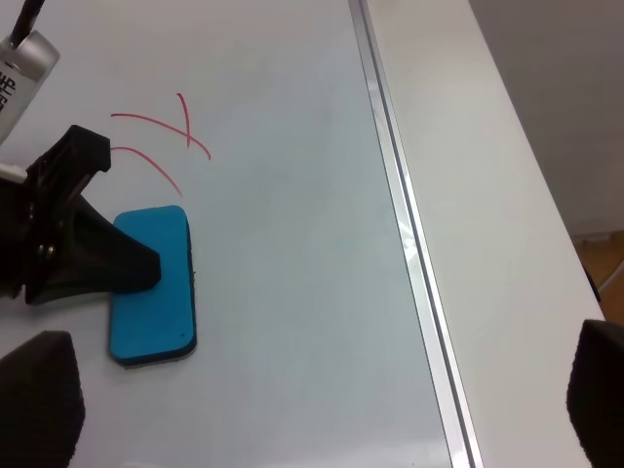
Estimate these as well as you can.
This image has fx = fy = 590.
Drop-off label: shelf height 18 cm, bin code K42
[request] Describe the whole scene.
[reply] A black robotic gripper is at a blue block, which looks like an eraser, on a smooth whitish surface with a few red lines drawn on it. A shiny metallic strip runs along the surface, with a paler area beyond it. Dark gripper fingertips show at the lower left and right edges of the photo.
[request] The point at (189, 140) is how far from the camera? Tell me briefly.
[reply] I'd estimate 51.4 centimeters.
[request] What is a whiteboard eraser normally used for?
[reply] Wiping marker off a board
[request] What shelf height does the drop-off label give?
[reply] The label gives a shelf height of 18 cm.
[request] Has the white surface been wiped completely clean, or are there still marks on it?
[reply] There are still a few marks on it.
